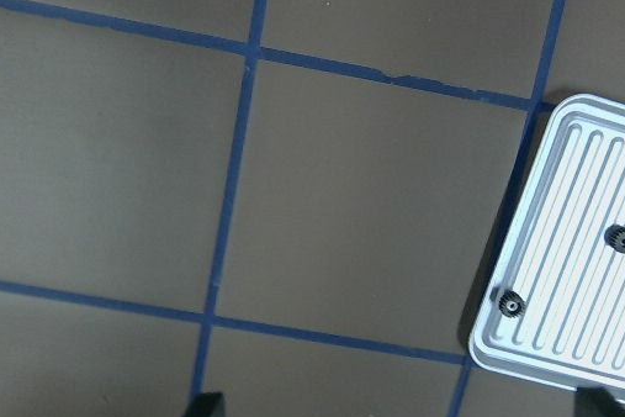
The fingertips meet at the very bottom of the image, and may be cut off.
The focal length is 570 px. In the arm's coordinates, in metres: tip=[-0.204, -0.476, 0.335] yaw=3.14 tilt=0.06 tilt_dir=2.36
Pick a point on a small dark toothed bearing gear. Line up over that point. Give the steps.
Small dark toothed bearing gear: pixel (620, 238)
Spot straight below the gripper: (351, 202)
Error right in the picture ≈ 0.235 m
Error up in the picture ≈ -0.038 m
Picture right, in the arm's axes = (cos(yaw), sin(yaw)) = (cos(3.14), sin(3.14)) = (-1.000, 0.002)
Picture up, in the arm's axes = (-sin(yaw), cos(yaw)) = (-0.002, -1.000)
Move = error right × picture right + error up × picture up = 0.235 × (-1.000, 0.002) + (-0.038) × (-0.002, -1.000) = (-0.235, 0.038) m
Goal = tip + move = (-0.204, -0.476) + (-0.235, 0.038) = (-0.439, -0.438) m
Length of the move = √((-0.235)² + 0.038²) = 0.238 m
Lined up before moving (within 0.02 m)? 0.238 ≥ 0.02, so no
